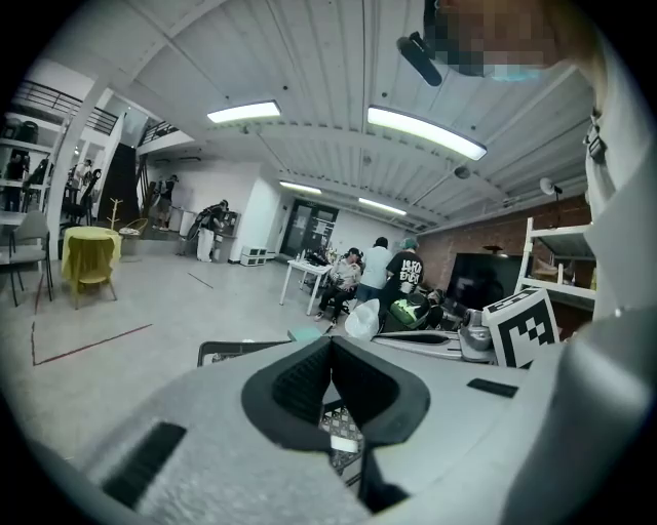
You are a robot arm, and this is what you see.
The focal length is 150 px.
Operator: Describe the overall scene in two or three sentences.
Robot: A fisheye camera looks past a gripper's dark-padded jaws into a large indoor space with a pale floor and bright ceiling lights. A few people are gathered near a white table in the background, with a brick wall, a large dark screen and white shelving on the right. On the left are a yellow-covered table, chairs and shelves, and part of a person with a blurred face appears at the upper right.
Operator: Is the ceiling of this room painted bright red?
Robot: No, the ceiling is a pale, whitish colour.
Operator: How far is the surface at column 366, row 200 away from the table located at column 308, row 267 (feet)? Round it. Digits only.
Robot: 8
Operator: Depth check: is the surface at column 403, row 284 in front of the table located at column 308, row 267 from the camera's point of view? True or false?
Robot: True.
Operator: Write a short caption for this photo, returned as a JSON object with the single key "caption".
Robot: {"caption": "Fisheye view from a gripper in a bright workshop-like room with people gathered in the background"}
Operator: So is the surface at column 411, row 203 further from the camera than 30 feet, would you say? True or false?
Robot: False.
